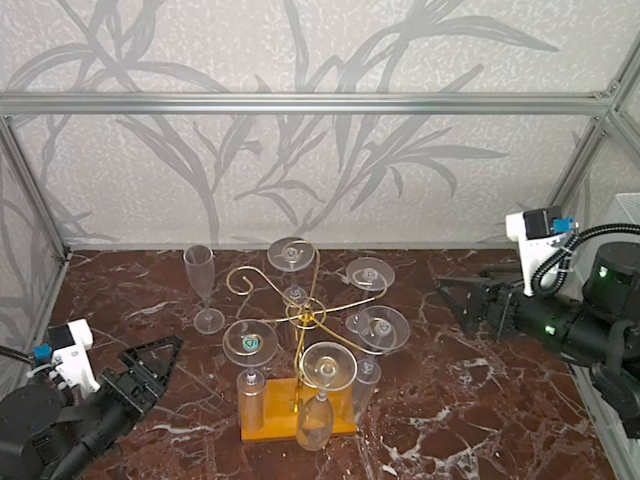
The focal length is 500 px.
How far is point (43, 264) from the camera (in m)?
1.217
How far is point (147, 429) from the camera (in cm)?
93.6
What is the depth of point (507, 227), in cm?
54.7
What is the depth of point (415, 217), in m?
1.225
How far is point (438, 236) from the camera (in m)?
1.274
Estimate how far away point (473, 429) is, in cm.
94.0
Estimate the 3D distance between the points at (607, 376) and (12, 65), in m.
1.047
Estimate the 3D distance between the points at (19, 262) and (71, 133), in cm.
30.9
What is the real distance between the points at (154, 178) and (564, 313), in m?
0.884
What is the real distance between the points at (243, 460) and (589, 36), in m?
0.985
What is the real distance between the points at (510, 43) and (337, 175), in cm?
40.9
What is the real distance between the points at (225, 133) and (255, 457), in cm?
65.2
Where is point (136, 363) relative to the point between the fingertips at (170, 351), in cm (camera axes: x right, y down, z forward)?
-1.7, 0.2, -9.2
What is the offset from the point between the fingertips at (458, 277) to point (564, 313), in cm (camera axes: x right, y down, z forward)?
6.4, 4.0, -12.4
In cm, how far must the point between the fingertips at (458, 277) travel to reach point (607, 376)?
22.3
